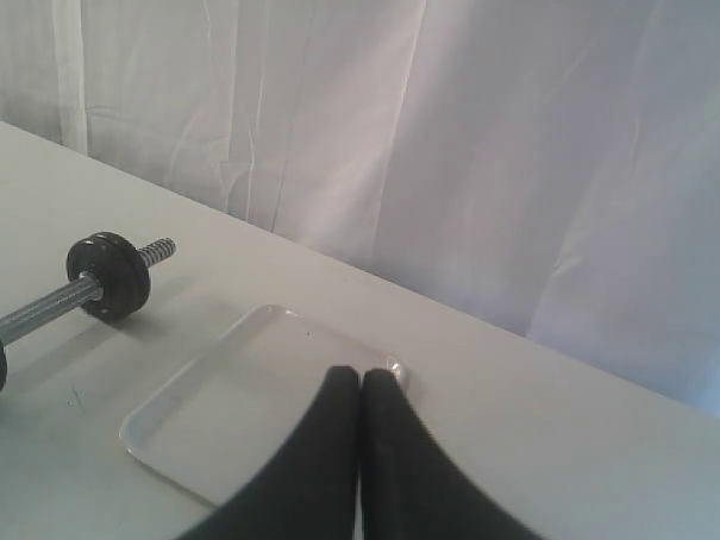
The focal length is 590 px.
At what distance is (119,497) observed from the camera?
0.469 m

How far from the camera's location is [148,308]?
0.659 meters

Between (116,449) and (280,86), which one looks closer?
(116,449)

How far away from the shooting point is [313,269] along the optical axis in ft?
2.561

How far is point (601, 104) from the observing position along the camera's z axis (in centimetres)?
60.2

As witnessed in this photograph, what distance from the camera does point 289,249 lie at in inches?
32.03

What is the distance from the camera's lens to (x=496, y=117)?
0.651 metres

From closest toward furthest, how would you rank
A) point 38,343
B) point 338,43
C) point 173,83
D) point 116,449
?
1. point 116,449
2. point 38,343
3. point 338,43
4. point 173,83

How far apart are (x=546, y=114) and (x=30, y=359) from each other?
57.8 cm

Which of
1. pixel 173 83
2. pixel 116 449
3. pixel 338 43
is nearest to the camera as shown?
pixel 116 449

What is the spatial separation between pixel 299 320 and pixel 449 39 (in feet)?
1.168

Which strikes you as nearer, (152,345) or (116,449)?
(116,449)

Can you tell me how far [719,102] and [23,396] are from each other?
701 millimetres

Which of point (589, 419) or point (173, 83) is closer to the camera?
point (589, 419)

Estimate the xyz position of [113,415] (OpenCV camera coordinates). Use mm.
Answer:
(-220, 130, 533)

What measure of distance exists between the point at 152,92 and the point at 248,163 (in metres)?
0.178

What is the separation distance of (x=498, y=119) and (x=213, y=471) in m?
0.461

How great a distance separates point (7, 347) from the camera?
58.0cm

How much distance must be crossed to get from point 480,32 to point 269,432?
1.502 feet

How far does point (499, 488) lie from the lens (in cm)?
53.3

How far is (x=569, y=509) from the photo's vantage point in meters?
0.527

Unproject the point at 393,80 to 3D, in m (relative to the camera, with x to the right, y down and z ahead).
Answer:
(0.039, -0.223, 0.682)

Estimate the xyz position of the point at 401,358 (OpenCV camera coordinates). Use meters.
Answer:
(0.046, 0.099, 0.657)
